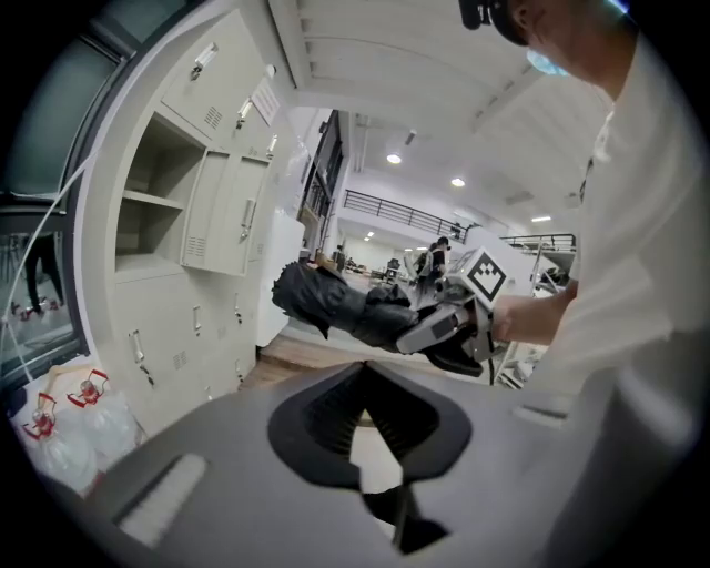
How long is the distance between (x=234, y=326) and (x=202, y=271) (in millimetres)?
441

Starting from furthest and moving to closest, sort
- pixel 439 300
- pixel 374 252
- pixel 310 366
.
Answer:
pixel 374 252, pixel 310 366, pixel 439 300

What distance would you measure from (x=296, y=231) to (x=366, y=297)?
1393mm

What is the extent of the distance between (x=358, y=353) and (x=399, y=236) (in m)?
5.431

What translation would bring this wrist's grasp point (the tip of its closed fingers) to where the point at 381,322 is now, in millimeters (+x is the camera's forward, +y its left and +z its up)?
(108, -25, 1)

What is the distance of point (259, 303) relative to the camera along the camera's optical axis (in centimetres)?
111.2

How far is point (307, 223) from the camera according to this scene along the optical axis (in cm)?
297.8

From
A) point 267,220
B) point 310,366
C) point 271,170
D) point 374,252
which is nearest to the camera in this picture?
point 271,170

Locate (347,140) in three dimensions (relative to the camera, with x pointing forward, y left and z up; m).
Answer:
(4.349, 0.265, 4.501)

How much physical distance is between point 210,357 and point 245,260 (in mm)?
579

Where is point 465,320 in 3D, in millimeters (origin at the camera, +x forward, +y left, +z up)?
(203, -150, -51)

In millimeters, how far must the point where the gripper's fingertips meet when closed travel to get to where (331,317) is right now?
118

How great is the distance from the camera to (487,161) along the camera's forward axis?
3632 millimetres

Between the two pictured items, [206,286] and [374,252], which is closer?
[206,286]

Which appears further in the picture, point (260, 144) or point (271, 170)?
point (271, 170)

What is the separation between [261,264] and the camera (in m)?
1.033

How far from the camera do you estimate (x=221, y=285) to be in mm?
671

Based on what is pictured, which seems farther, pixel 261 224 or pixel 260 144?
pixel 261 224

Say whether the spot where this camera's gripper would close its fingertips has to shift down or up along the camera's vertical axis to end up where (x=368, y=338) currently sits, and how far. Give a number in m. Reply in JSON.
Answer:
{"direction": "down", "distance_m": 0.025}

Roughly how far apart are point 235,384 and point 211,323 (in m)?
0.571

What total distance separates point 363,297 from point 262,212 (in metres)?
0.950

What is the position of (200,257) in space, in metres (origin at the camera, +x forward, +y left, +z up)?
(0.453, 0.538, 0.086)

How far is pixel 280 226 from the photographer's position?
3.649 ft

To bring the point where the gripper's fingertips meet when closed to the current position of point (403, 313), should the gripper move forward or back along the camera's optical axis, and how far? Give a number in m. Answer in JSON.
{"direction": "forward", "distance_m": 0.112}

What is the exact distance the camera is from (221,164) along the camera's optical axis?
408 mm

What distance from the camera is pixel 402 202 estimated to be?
6.016m

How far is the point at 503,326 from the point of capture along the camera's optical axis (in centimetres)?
20.4
